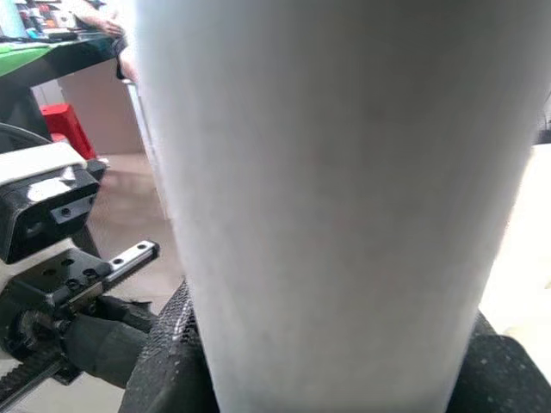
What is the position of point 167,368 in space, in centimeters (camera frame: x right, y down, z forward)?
(-1.9, 2.8, 5.9)

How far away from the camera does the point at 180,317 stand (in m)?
0.066

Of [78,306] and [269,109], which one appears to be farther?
[78,306]

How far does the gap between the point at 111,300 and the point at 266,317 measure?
0.154 metres

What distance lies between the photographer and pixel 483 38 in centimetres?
3.9

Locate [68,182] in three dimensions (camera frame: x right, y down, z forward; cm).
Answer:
(-9.3, -0.9, 15.4)

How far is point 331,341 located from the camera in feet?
0.177

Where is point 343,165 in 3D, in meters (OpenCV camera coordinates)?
(0.008, -0.005, 0.043)

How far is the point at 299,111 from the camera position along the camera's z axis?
4.1cm

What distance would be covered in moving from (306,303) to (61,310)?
0.154 metres

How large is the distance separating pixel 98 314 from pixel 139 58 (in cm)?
16.6

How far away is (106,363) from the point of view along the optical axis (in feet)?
0.518

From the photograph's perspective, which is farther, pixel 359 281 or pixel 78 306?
pixel 78 306

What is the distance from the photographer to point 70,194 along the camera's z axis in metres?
0.153

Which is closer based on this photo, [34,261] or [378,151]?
[378,151]

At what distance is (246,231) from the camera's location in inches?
1.94

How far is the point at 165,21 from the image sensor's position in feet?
0.138

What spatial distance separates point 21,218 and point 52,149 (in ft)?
0.111

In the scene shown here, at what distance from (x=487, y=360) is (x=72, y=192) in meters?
0.161

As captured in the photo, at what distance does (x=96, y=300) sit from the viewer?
176mm

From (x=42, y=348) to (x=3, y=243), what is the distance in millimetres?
56
